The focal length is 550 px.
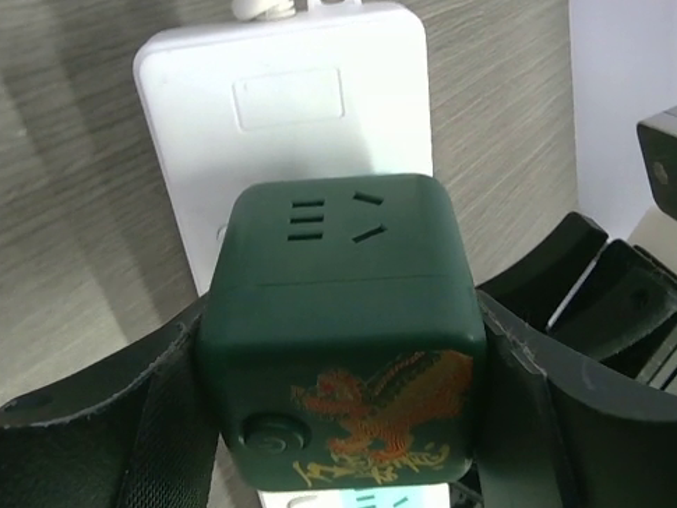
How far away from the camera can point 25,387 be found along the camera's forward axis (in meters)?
0.181

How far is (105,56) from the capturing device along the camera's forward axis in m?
0.181

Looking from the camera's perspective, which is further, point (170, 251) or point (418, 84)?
point (170, 251)

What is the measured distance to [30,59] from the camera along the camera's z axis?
165 mm

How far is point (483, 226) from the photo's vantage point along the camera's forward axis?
1.303ft

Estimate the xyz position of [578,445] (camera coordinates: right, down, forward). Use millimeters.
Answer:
(32, 25, 71)

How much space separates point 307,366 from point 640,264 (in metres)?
0.151

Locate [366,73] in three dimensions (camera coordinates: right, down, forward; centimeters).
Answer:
(0.7, -4.8, 14.2)

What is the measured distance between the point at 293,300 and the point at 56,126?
0.377 ft

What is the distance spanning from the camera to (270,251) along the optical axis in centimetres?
11.9

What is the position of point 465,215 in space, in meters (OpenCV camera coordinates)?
(0.088, -0.027, 0.376)

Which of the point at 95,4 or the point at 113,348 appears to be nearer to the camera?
the point at 95,4

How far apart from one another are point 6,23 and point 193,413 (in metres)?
0.129

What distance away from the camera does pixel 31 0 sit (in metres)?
0.163

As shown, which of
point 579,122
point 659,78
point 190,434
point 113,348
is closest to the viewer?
point 190,434

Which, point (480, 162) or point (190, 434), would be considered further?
point (480, 162)

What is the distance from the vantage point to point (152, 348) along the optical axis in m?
0.102

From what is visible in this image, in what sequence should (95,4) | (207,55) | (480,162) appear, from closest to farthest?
1. (207,55)
2. (95,4)
3. (480,162)

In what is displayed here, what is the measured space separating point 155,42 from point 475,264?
0.305 meters

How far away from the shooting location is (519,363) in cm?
9.4

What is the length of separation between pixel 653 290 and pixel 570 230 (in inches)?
2.28

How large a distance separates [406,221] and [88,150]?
0.117 meters

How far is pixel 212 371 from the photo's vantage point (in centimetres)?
10.4
